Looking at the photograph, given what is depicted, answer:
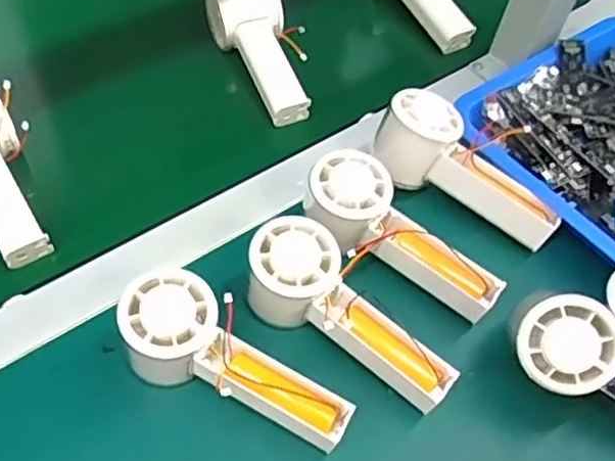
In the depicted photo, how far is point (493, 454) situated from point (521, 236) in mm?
162

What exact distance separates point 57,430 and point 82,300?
83 millimetres

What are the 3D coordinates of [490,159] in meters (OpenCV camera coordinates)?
(0.142, -0.055, 0.502)

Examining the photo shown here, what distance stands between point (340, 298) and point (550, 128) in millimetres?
246

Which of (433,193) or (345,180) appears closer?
(345,180)

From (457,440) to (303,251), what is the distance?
0.502 feet

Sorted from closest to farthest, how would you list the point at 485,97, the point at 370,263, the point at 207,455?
the point at 207,455 → the point at 370,263 → the point at 485,97

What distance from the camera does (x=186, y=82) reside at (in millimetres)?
1096

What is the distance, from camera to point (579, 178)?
521mm

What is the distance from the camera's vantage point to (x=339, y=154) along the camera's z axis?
45.5 cm

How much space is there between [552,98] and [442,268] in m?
0.217

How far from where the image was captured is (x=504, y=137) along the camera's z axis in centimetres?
53.9

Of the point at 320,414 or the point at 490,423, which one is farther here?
the point at 490,423

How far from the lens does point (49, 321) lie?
40.4 centimetres

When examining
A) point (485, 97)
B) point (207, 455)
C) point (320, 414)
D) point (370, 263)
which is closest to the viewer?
point (320, 414)

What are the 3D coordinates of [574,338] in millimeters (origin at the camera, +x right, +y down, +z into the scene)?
(156, 63, 380)

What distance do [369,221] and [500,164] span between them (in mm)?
128

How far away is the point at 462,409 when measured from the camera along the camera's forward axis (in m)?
0.418

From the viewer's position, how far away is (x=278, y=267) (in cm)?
40.1

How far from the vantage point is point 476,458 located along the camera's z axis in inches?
15.94

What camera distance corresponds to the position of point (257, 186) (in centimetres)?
52.5

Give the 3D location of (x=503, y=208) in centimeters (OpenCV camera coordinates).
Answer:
(14.6, -1.7, 48.3)

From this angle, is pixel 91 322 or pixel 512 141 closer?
pixel 91 322
